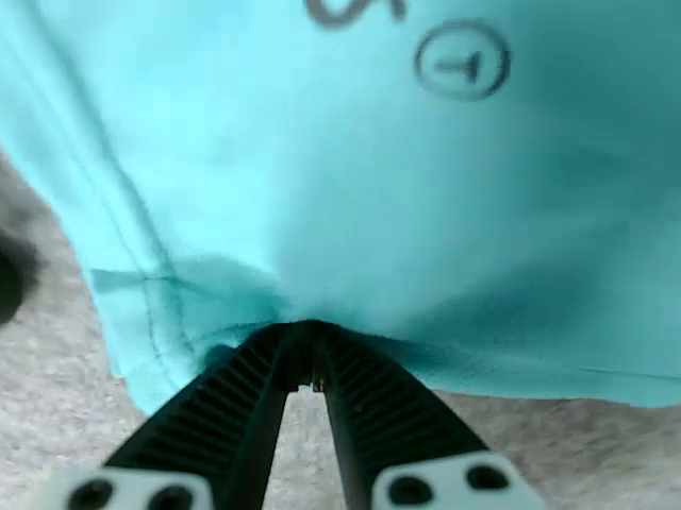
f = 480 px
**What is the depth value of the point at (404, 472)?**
approximately 7.5 centimeters

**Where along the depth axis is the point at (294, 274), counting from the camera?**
approximately 11.7 centimeters

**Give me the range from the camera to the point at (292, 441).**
approximately 17.0 centimeters

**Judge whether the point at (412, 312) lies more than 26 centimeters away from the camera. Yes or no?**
no

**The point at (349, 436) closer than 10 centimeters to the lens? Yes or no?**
yes

